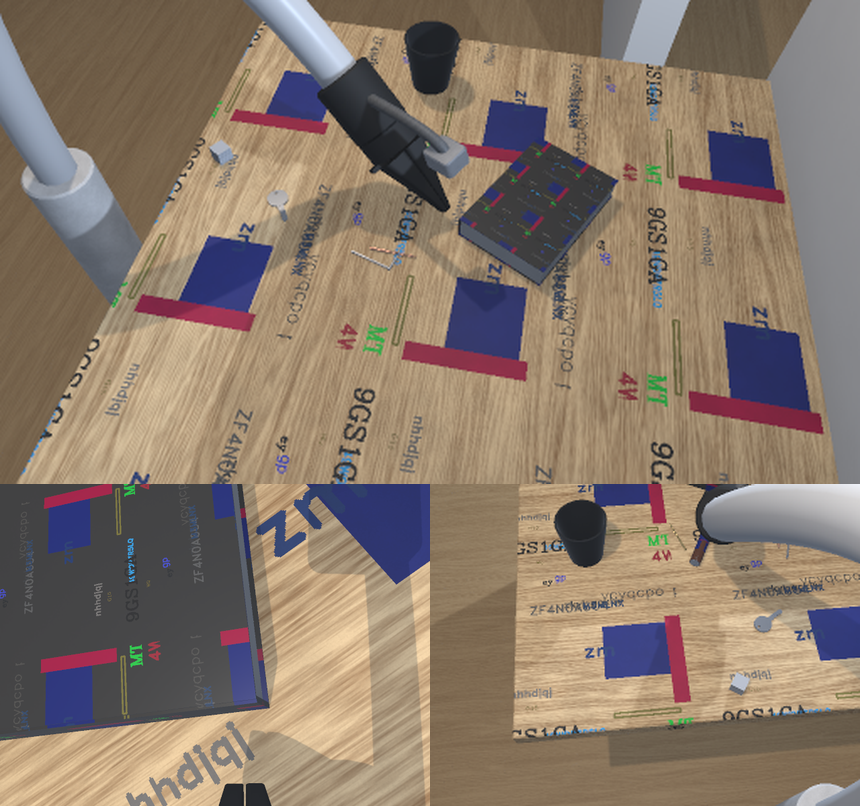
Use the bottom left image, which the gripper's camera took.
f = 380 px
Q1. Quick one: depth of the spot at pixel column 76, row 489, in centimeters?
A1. approx. 13.8 centimeters

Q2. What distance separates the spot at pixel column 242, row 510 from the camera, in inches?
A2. approx. 6.1 inches

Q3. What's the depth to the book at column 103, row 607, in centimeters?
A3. approx. 12.4 centimeters

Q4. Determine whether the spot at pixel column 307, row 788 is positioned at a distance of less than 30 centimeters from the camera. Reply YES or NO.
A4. YES

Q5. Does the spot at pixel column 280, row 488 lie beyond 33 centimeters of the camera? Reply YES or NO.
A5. NO

